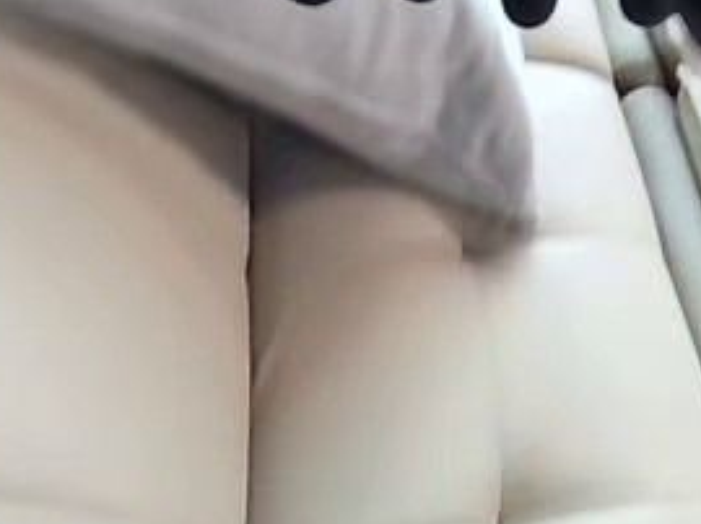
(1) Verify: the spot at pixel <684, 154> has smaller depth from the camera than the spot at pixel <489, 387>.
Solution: No.
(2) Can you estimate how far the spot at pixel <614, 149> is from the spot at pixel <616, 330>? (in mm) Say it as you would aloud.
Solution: Two hundred ten millimetres.
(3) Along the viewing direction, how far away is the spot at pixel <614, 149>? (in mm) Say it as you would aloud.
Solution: Seven hundred fifty-two millimetres.
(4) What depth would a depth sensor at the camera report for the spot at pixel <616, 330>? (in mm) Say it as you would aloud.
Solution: Six hundred thirty-eight millimetres.
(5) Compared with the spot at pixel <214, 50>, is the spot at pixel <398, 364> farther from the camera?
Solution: Yes.
